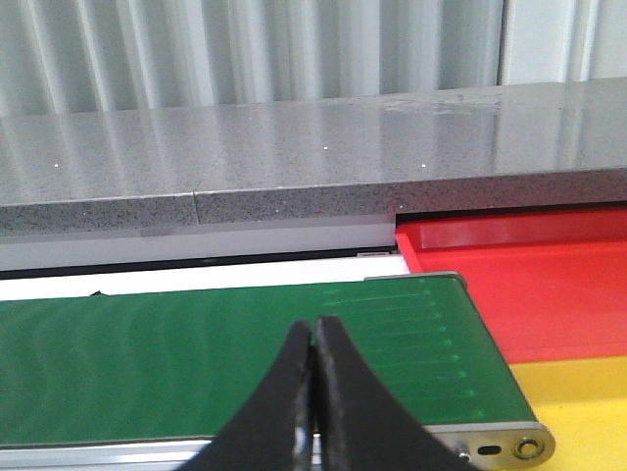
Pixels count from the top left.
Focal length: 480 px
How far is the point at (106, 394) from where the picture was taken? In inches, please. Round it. 11 inches
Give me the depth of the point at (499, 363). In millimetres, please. 289 millimetres
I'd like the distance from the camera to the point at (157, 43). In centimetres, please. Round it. 108 centimetres
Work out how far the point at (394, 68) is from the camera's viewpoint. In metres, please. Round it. 1.10 metres
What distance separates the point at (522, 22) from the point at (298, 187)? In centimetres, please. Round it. 79 centimetres
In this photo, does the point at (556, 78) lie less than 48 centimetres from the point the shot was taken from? No
